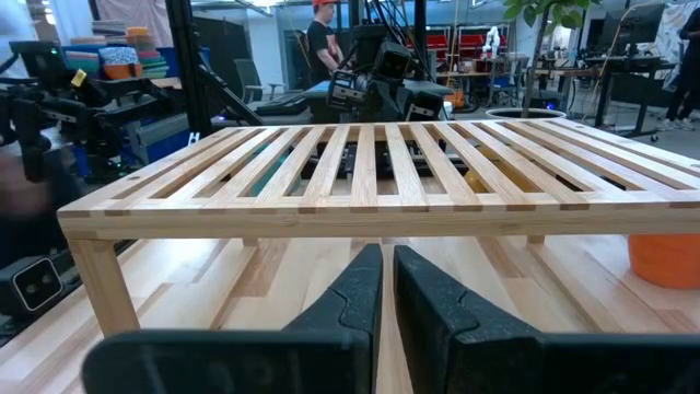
What's the distance to pixel (x=108, y=120) from the camera position in millimeters? Roughly is fine. Just the number.

745

From the camera, how far is pixel (x=664, y=81) in millimeters? Roughly is fine. Just the number.

2890

does pixel (x=644, y=19) sit closer to the lens than pixel (x=47, y=356) does
Yes or no?

no

Find the depth of pixel (x=222, y=368). (Unit: millimeters) Roughly is fine. Just the number.

35

From where this photo was taken, how far away is pixel (x=502, y=79) in millimeters? Roughly is fine. Just the number.

4257

Tell me the distance from the viewpoint to pixel (x=198, y=211). (Unit: millimeters) Roughly is fine. Just the number.

192

